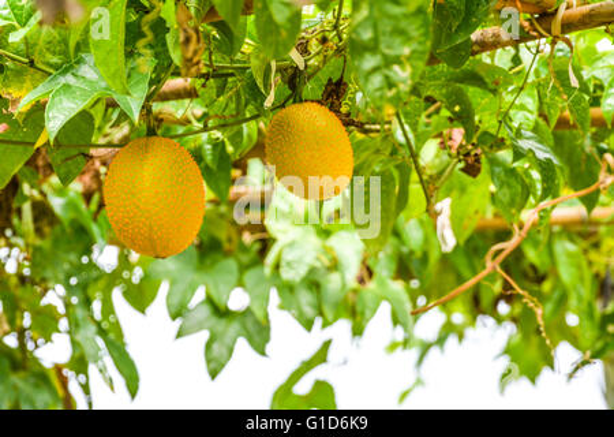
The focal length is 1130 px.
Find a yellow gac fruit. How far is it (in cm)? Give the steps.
Pixel: (154, 197)
Endpoints: (146, 137), (163, 257)
Size in pixels = √((163 - 146)² + (257 - 137)²) = 121 px
Physical size ≈ 12.4 cm
Distance from the camera = focal length × physical size / size in pixels = 1130 × 12.4 / 121 = 115.8 cm
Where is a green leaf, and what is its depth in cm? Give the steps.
Pixel: (85, 92)
Endpoints: (21, 103), (148, 83)
Size in pixels = √((148 - 21)² + (103 - 83)²) = 129 px
Physical size ≈ 12.2 cm
Distance from the camera = focal length × physical size / size in pixels = 1130 × 12.2 / 129 = 106.9 cm
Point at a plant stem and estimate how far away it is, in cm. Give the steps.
Pixel: (414, 160)
Endpoints: (397, 112), (430, 209)
Size in pixels = √((430 - 397)² + (209 - 112)²) = 102 px
Physical size ≈ 12.5 cm
Distance from the camera = focal length × physical size / size in pixels = 1130 × 12.5 / 102 = 138.5 cm
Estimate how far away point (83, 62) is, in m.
1.117
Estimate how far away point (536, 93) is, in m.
1.537
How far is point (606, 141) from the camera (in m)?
1.855
